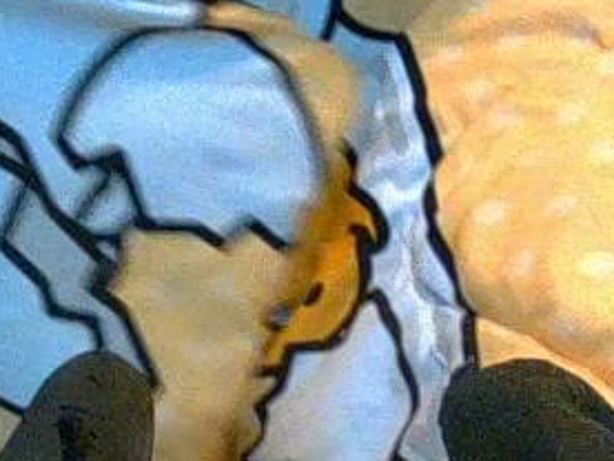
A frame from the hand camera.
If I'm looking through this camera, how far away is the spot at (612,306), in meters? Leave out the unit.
0.285
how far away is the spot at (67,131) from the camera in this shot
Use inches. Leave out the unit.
13.4
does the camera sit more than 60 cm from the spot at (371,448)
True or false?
False
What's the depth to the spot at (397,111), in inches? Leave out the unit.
15.6
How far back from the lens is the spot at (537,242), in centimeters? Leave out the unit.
31.8
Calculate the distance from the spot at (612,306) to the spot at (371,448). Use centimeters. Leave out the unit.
10.6
